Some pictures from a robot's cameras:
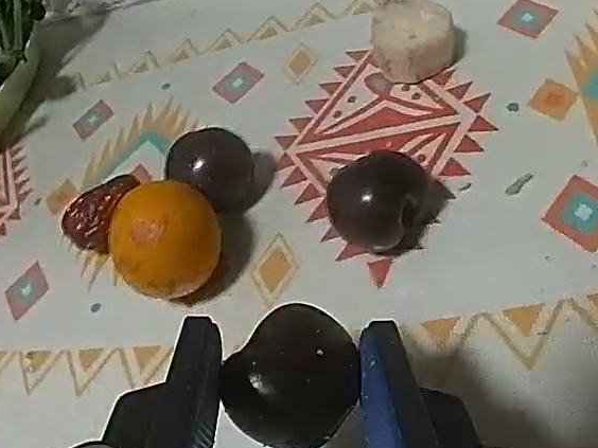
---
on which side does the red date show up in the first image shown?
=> left
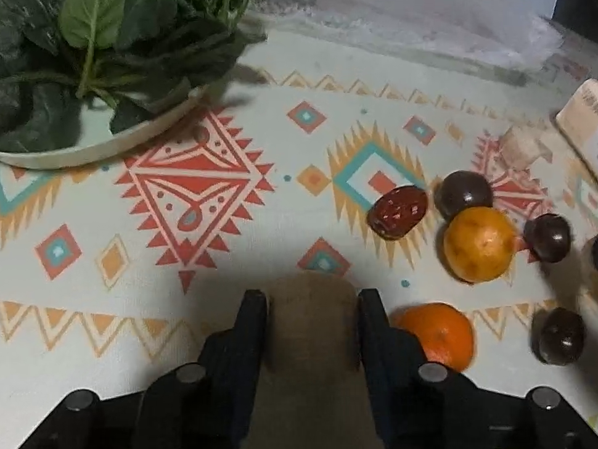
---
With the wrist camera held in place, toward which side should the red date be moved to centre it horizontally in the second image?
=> left
